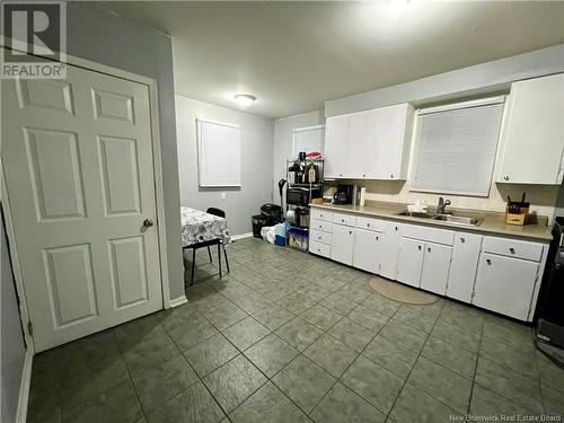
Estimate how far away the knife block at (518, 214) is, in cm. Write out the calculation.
Endpoints: (505, 213), (529, 213)
Physical span ≈ 24.7 cm
Apparent span = 529 - 505 = 24 px
Focal length ≈ 220 px
Depth = focal length × physical span / apparent span = 220 × 24.7 / 24 = 226.4 cm
